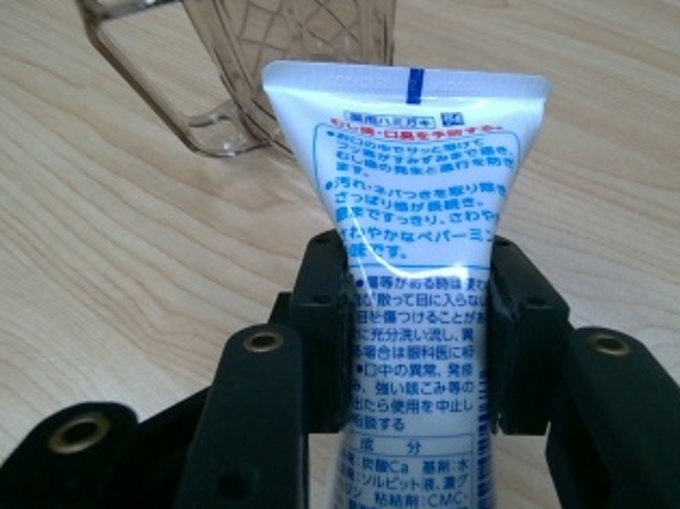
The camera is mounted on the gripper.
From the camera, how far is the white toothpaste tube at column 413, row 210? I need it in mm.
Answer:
The distance between the lens and the white toothpaste tube at column 413, row 210 is 87mm.
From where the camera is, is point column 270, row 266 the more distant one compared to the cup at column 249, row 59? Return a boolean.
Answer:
True
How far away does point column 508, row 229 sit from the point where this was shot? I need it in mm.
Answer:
The range from the camera to point column 508, row 229 is 190mm.
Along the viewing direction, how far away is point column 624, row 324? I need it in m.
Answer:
Point column 624, row 324 lies at roughly 0.169m from the camera.
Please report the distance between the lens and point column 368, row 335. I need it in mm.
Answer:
In this image, the depth of point column 368, row 335 is roughly 85mm.
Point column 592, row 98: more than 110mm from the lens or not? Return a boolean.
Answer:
True
